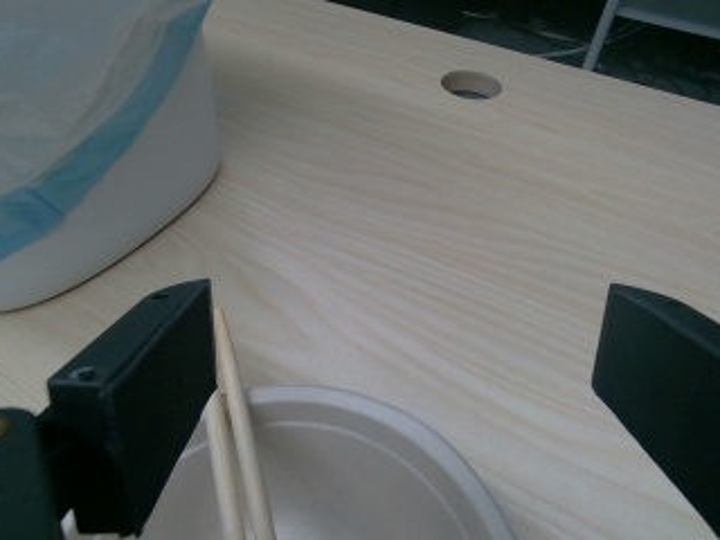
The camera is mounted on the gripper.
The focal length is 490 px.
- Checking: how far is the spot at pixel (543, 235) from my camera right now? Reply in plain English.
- The spot at pixel (543, 235) appears at a camera distance of 28.1 cm.
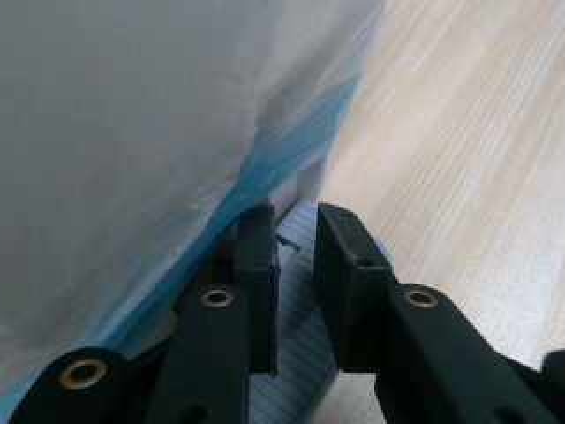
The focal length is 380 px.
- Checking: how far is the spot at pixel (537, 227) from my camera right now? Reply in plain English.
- The spot at pixel (537, 227) appears at a camera distance of 13.4 cm.
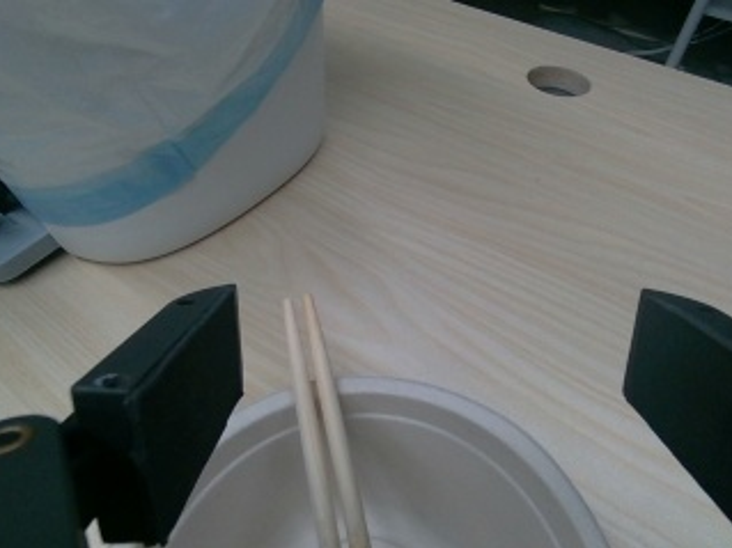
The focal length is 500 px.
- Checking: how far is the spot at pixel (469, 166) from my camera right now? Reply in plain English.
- The spot at pixel (469, 166) appears at a camera distance of 30.9 cm.
